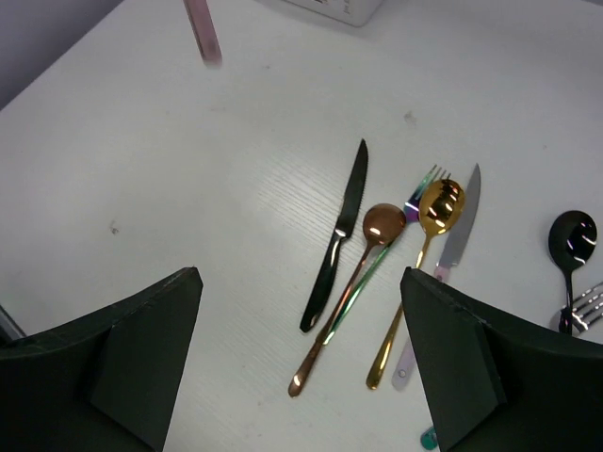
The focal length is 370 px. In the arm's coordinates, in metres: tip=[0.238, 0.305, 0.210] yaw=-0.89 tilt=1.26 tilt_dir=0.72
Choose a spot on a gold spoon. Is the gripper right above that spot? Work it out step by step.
Gold spoon: pixel (441, 205)
Going straight down, the gripper lands at: (330, 334)
Error right in the picture ≈ 0.110 m
Error up in the picture ≈ 0.114 m
Picture right, in the arm's axes = (cos(yaw), sin(yaw)) = (cos(-0.89), sin(-0.89)) = (0.629, -0.777)
Picture up, in the arm's axes = (-sin(yaw), cos(yaw)) = (0.777, 0.629)
Move = error right × picture right + error up × picture up = 0.110 × (0.629, -0.777) + 0.114 × (0.777, 0.629) = (0.158, -0.014) m
Target = tip + move = (0.238, 0.305) + (0.158, -0.014) = (0.396, 0.291) m
Distance to move = √(0.158² + (-0.014)²) = 0.159 m
Lined up (within 0.02 m)? 0.159 ≥ 0.02, so no
